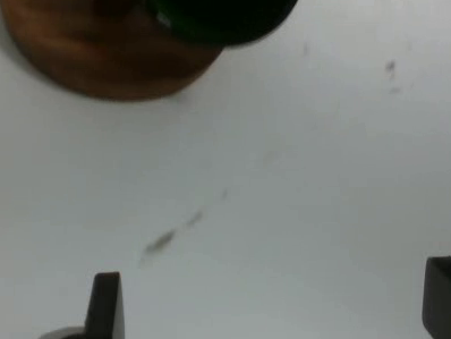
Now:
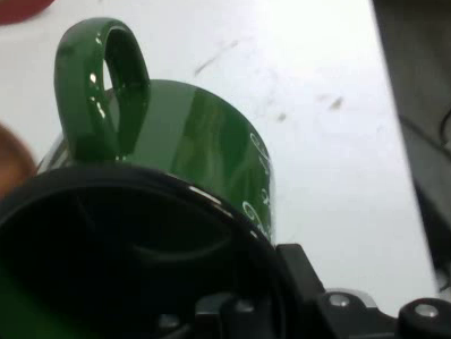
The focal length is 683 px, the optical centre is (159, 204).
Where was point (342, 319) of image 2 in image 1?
on the gripper
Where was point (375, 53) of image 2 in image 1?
out of view
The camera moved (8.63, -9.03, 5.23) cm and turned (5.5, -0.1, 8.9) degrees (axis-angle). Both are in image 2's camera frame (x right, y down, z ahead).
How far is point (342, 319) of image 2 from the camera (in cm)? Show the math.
In image 1: it moves with the camera, so can't triangulate
Estimated depth ≈ 14.4 cm
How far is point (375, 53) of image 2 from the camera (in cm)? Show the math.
In image 1: out of view, so can't triangulate
Estimated depth ≈ 57.9 cm
